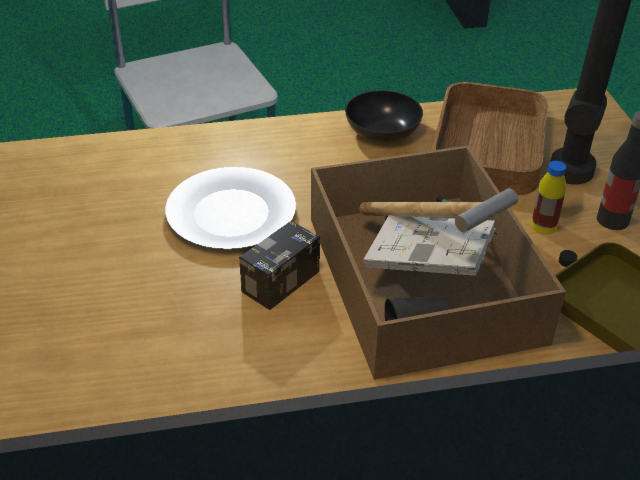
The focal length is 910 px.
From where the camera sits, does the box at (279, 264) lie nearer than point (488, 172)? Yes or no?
yes
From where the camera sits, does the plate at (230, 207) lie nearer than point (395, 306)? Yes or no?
no
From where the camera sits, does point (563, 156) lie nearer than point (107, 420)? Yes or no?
no
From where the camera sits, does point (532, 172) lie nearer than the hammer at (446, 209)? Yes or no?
no
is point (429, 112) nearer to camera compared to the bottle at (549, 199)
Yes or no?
no
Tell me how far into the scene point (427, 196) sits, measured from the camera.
5.7 ft, roughly.
